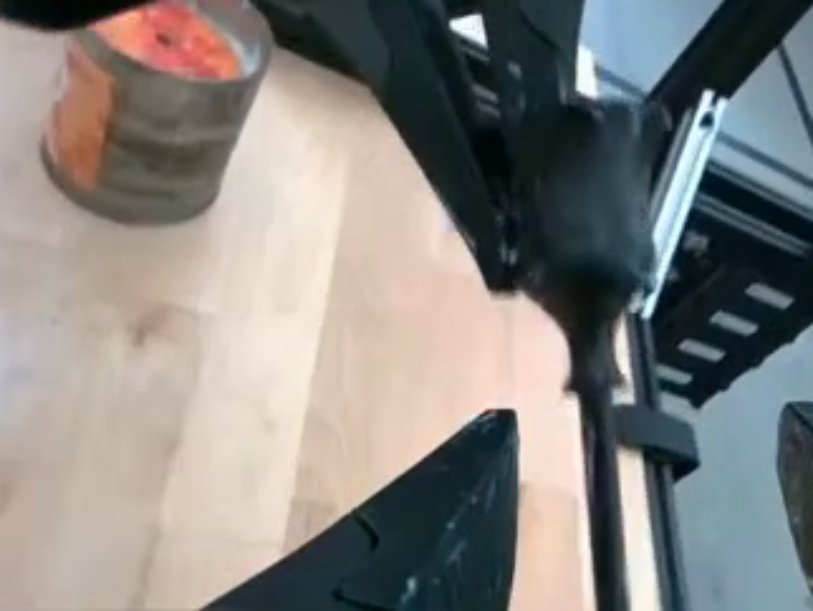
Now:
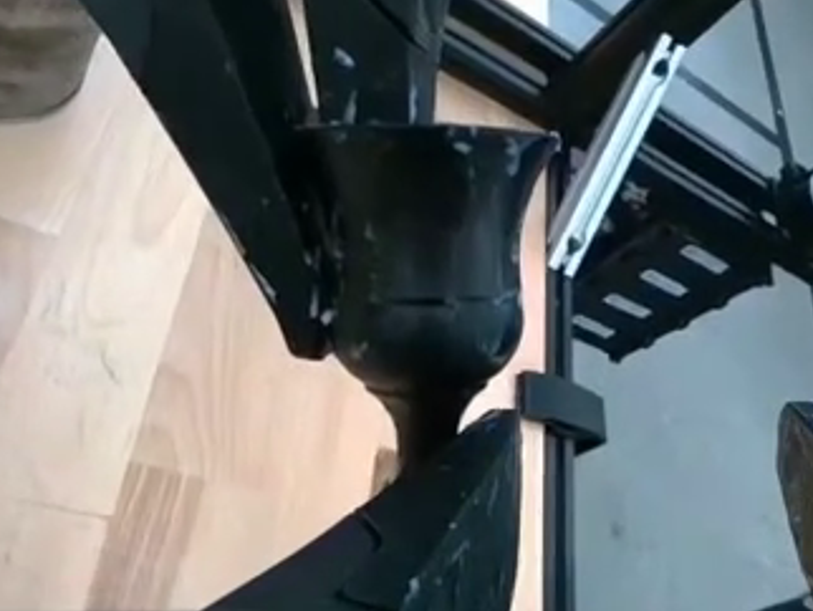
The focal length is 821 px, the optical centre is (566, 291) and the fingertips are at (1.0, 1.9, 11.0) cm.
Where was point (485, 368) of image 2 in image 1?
[632, 283]
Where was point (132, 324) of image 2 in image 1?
[280, 382]
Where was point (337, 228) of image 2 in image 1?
[514, 192]
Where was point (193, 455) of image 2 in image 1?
[343, 490]
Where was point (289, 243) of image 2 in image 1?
[483, 203]
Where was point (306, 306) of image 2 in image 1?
[498, 252]
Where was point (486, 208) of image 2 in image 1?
[621, 159]
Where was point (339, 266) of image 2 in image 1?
[518, 220]
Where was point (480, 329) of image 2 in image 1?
[627, 249]
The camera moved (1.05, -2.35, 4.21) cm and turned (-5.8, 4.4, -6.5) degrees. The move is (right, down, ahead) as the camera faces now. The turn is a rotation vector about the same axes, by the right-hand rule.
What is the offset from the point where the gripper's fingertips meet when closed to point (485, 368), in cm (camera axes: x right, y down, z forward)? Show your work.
Same point in image 1: (632, 283)
Lens distortion: small
Corrected for the turn = (632, 283) rotated by (5.8, -4.4, 6.5) degrees = (574, 204)
Disparity in y = 204 - 368 = -164 px
Pixels from centre = 204 - 291 = -87 px
Depth = (focal length * move down - pixels from centre * move ahead) / disparity = (821 * (-2.35) - (-87) * 4.21) / (-164) = (-1929.35 - (-366.27)) / (-164) = -1563.08 / (-164) = 9.5 cm
Right of the camera = (x - centre x) * depth / focal length = (485 - 566) * 9.5 / 821 = -0.9 cm
Down from the camera = (y - centre y) * depth / focal length = (368 - 291) * 9.5 / 821 = 0.9 cm
Offset = (right, down, depth) - fingertips = (-0.9, 0.9, 9.5) - (1.0, 1.9, 11.0) = (-1.9, -1.0, -1.5) cm
Between the fingers? maybe
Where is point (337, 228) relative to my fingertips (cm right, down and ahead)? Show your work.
Same point in image 1: (514, 192)
Lens distortion: small
Corrected for the turn = (514, 192) rotated by (5.8, -4.4, 6.5) degrees = (466, 96)
Disparity in y = 96 - 228 = -132 px
Pixels from centre = 96 - 291 = -195 px
Depth = (focal length * move down - pixels from centre * move ahead) / disparity = (821 * (-2.35) - (-195) * 4.21) / (-132) = (-1929.35 - (-820.95)) / (-132) = -1108.4 / (-132) = 8.4 cm
Right of the camera = (x - centre x) * depth / focal length = (337 - 566) * 8.4 / 821 = -2.3 cm
Down from the camera = (y - centre y) * depth / focal length = (228 - 291) * 8.4 / 821 = -0.6 cm
Offset = (right, down, depth) - fingertips = (-2.3, -0.6, 8.4) - (1.0, 1.9, 11.0) = (-3.3, -2.5, -2.6) cm
Between the fingers? no
